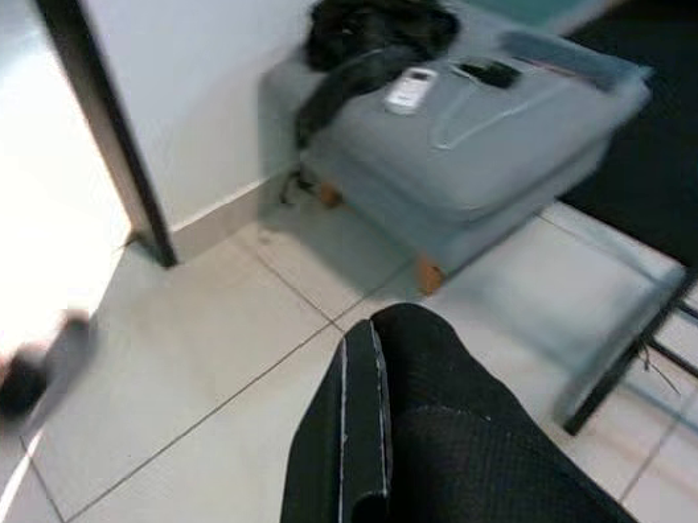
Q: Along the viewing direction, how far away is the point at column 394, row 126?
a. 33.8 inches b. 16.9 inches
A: a.
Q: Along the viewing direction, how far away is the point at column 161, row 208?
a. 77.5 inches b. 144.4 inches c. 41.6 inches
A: c.
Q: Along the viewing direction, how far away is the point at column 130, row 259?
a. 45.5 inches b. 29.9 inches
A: a.
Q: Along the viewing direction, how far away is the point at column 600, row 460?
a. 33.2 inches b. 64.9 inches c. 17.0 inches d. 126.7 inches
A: a.
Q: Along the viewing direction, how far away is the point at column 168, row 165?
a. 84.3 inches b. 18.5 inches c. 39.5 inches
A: c.
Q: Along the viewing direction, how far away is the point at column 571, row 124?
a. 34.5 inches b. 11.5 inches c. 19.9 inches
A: a.
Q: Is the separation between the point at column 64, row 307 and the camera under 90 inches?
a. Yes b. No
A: a.
